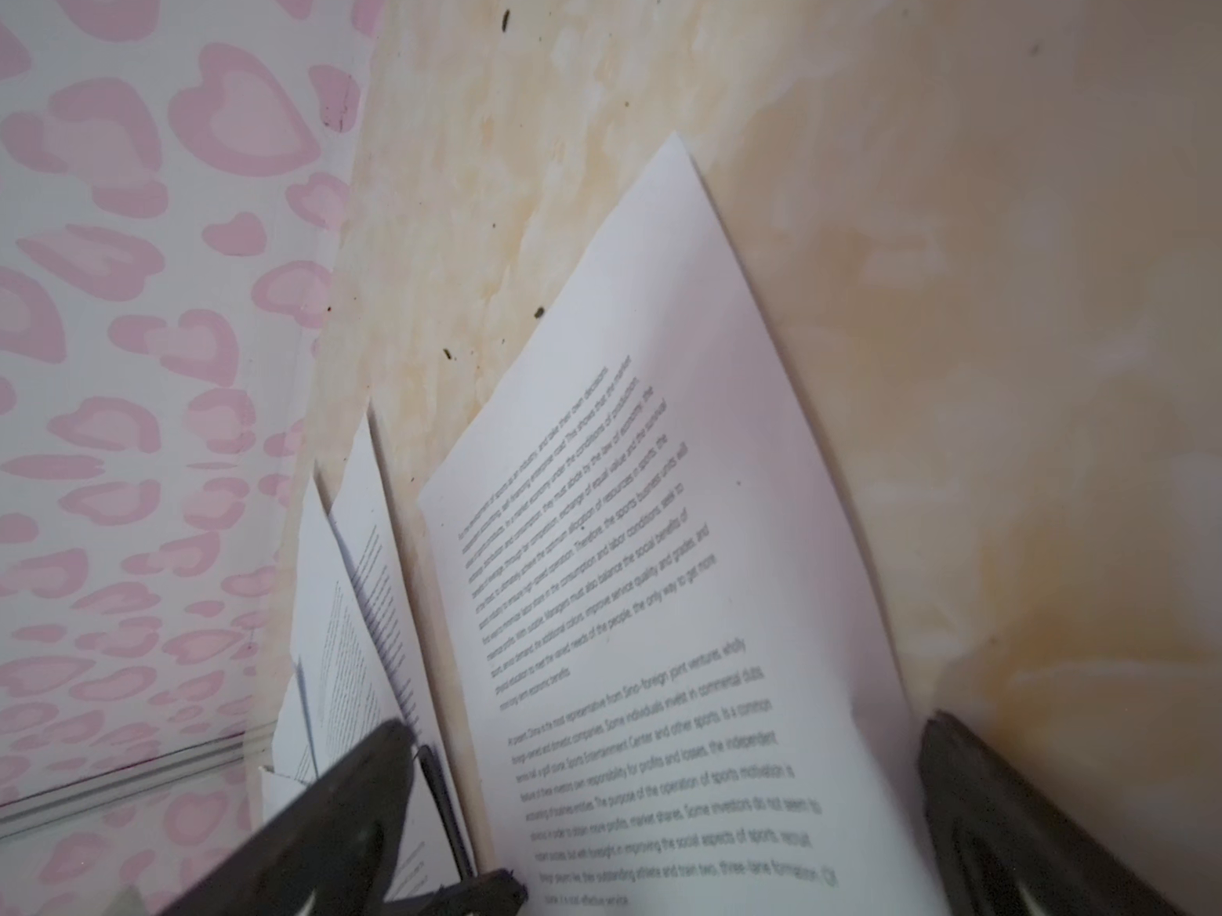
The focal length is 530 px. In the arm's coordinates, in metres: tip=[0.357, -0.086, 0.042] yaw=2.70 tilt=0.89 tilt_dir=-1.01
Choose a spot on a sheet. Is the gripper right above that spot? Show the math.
Sheet: at (694, 725)
Where the gripper would land: (777, 679)
Error right in the image ≈ -0.025 m
Error up in the image ≈ -0.020 m
Image right, in the arm's axes = (cos(yaw), sin(yaw)) = (cos(2.70), sin(2.70)) = (-0.904, 0.427)
Image up, in the arm's axes = (-sin(yaw), cos(yaw)) = (-0.427, -0.904)
Move = error right × image right + error up × image up = -0.025 × (-0.904, 0.427) + (-0.020) × (-0.427, -0.904) = (0.031, 0.007) m
Target = tip + move = (0.357, -0.086) + (0.031, 0.007) = (0.388, -0.079) m
Distance to move = √(0.031² + 0.007²) = 0.032 m
Lined up (within 0.02 m)? 0.032 ≥ 0.02, so no
